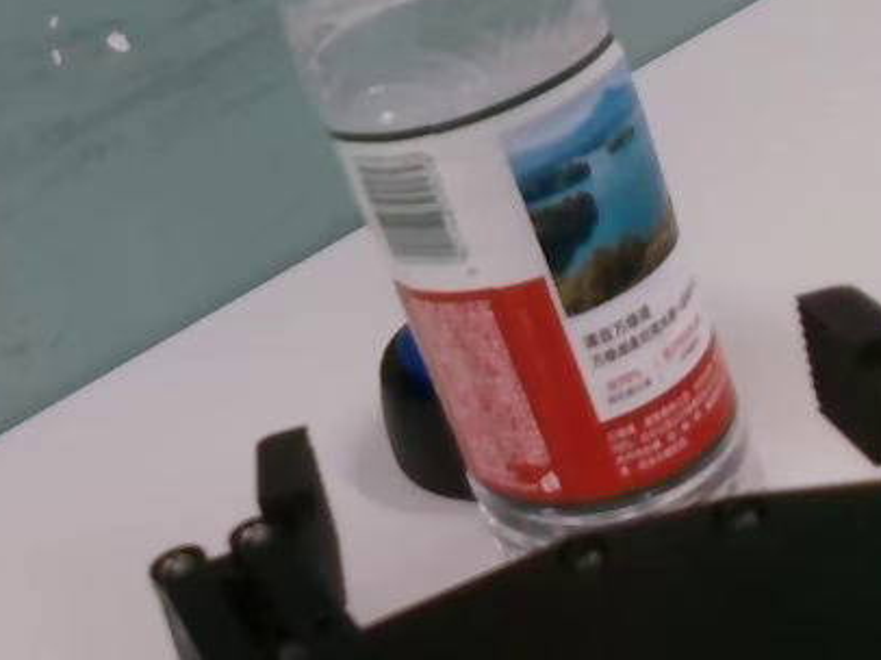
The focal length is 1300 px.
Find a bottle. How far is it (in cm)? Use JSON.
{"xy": [458, 57], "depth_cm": 25.2}
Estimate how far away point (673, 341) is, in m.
0.276
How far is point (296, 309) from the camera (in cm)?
54.0
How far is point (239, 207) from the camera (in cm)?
57.3
